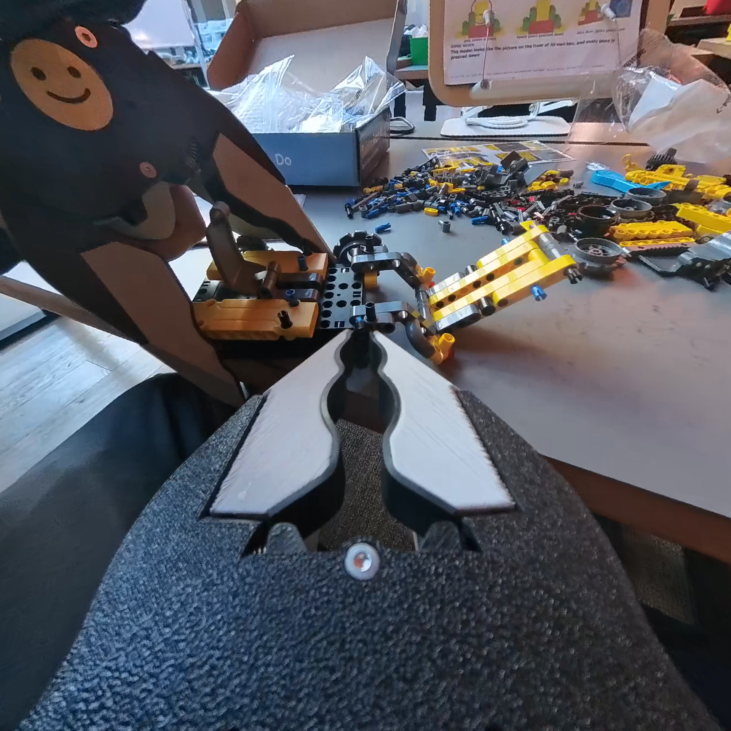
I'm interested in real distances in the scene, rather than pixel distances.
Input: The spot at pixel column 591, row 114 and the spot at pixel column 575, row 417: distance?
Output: Approx. 56.1 cm
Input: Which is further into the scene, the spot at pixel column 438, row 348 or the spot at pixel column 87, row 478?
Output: The spot at pixel column 87, row 478
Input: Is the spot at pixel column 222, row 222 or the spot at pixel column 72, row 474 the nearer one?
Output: The spot at pixel column 222, row 222
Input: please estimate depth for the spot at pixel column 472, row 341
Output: Approx. 18.6 cm
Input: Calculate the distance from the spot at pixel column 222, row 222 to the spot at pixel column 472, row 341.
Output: Approx. 14.9 cm
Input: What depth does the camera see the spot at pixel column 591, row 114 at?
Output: Approx. 45.8 cm
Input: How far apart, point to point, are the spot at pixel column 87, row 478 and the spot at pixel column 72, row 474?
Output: Approx. 1.6 cm
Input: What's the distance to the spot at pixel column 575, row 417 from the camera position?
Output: Approx. 14.6 cm
